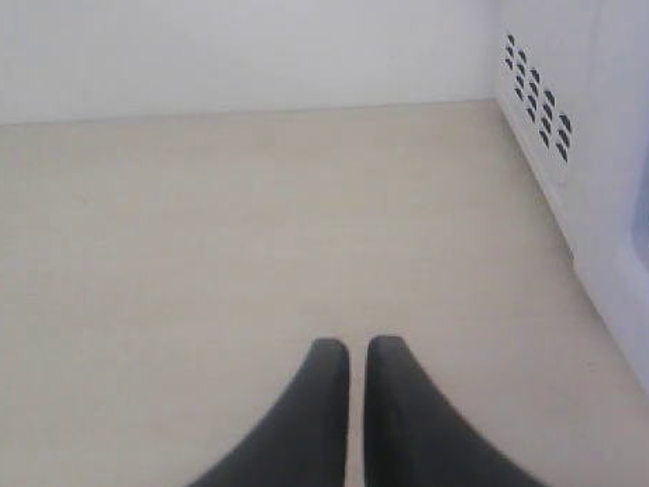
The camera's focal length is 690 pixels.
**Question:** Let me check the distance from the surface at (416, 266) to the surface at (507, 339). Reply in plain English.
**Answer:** The distance is about 83 mm.

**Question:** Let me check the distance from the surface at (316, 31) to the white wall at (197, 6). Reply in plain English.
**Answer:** The distance is about 98 mm.

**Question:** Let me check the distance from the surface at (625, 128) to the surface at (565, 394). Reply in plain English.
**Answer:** The distance is about 133 mm.

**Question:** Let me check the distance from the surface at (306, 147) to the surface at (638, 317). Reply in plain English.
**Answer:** The distance is about 327 mm.

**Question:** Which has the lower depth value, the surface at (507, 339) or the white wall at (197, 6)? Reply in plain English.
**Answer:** The surface at (507, 339), by the look of it.

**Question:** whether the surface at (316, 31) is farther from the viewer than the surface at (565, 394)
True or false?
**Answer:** True

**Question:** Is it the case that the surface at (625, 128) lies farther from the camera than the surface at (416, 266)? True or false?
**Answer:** False

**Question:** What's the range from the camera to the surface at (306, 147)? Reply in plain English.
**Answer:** The depth is 585 mm.

